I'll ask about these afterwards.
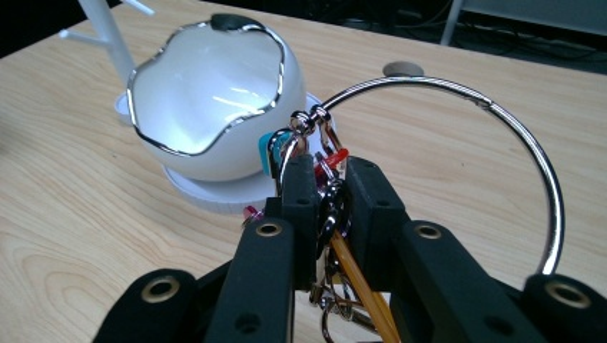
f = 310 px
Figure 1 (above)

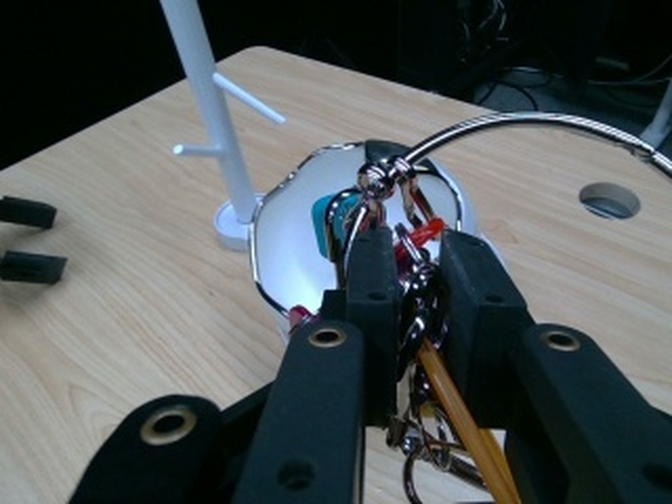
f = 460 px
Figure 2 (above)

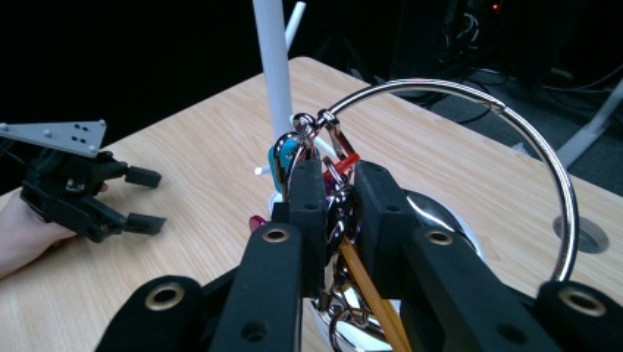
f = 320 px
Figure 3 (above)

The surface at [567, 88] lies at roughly 1572 mm from the camera.
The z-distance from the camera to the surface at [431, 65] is 1491 mm.
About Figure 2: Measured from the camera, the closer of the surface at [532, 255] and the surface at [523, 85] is the surface at [532, 255].
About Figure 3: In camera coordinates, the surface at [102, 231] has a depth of 306 mm.
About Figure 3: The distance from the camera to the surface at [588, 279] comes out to 303 mm.
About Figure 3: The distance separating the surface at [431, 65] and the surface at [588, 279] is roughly 1372 mm.
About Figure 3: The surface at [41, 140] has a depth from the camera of 270 mm.
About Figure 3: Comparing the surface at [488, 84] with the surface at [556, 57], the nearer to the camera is the surface at [556, 57].
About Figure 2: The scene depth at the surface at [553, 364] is 64 mm.
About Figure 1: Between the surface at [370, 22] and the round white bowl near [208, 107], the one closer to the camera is the round white bowl near [208, 107].
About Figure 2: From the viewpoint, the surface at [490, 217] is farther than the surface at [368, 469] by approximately 124 mm.
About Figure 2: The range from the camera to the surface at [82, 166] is 511 mm.
